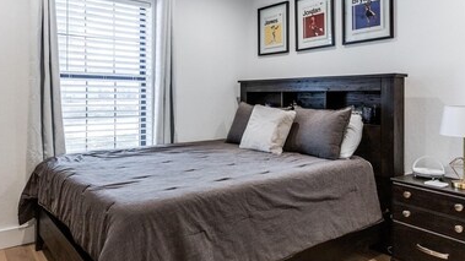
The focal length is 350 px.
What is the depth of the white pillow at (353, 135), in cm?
286.5
